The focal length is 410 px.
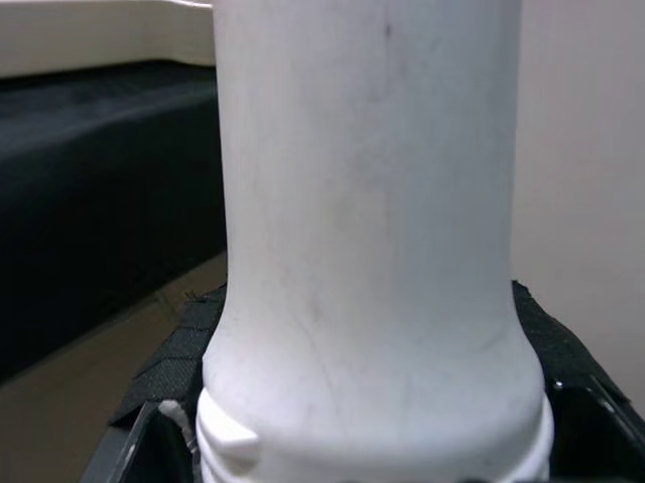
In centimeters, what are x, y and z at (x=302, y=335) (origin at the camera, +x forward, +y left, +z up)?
(6.0, 0.3, -1.3)

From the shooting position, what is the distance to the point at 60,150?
19.3cm

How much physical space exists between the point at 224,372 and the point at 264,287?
0.60 inches

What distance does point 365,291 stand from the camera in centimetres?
5.9

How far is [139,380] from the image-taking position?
65mm

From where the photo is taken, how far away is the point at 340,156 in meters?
0.060

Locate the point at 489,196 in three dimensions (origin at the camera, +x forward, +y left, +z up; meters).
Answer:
(0.059, -0.023, 0.007)

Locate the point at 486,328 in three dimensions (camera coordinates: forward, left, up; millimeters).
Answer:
(60, -24, -13)

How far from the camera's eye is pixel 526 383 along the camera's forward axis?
61 millimetres

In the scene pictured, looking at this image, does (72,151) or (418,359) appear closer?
(418,359)

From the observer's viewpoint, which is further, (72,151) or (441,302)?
(72,151)

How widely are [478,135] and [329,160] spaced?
21 millimetres

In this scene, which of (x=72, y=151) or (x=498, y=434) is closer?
(x=498, y=434)

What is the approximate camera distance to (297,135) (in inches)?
2.40

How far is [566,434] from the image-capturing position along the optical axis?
0.063 meters

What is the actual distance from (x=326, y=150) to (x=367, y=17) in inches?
0.75

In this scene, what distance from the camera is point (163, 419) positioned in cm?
6.2

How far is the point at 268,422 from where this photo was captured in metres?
0.057

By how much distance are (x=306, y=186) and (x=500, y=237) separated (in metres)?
0.030

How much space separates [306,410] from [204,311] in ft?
0.097
